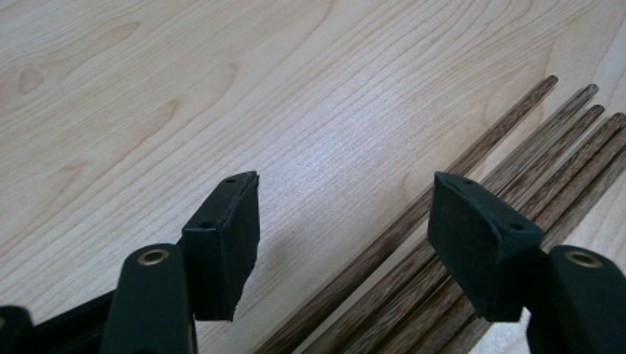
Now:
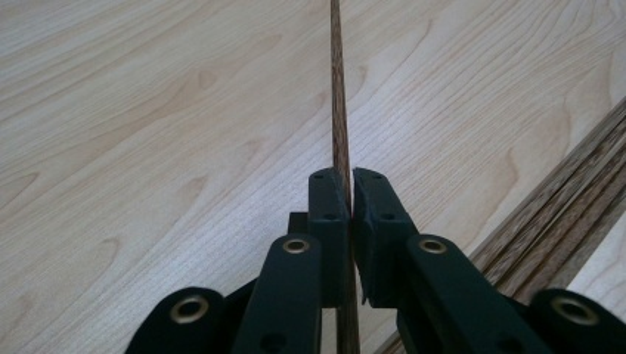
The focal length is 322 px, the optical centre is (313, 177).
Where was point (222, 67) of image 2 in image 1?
[54, 64]
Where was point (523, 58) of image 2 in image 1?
[441, 51]
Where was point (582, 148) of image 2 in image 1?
[498, 174]
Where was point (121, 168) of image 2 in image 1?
out of view
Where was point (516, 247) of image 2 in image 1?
[389, 319]
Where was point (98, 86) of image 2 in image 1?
out of view
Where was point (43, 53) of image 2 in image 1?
out of view
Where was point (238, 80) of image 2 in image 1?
[71, 82]
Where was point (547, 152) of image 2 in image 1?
hidden
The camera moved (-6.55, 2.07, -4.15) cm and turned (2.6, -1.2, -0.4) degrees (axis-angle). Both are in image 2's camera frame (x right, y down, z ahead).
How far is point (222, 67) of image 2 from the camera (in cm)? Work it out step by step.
Match in image 1: (54, 64)
Lens distortion: small
With the camera's turn undone = (54, 64) rotated by (-2.6, 1.2, 0.4) degrees = (69, 80)
Parallax in x = 69 - 222 = -153 px
Pixels from centre = 69 - 313 = -244 px
Depth = (focal length * move right - pixels from centre * move ahead) / parallax = (322 * (-6.55) - (-244) * (-4.15)) / (-153) = (-2109.1 - 1012.6) / (-153) = -3121.7 / (-153) = 20.4 cm
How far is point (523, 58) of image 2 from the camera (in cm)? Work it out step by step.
Match in image 1: (441, 51)
Lens distortion: small
With the camera's turn undone = (441, 51) rotated by (-2.6, 1.2, 0.4) degrees = (448, 67)
Parallax in x = 448 - 523 = -75 px
Pixels from centre = 448 - 313 = 135 px
Depth = (focal length * move right - pixels from centre * move ahead) / parallax = (322 * (-6.55) - 135 * (-4.15)) / (-75) = (-2109.1 - (-560.25)) / (-75) = -1548.85 / (-75) = 20.7 cm
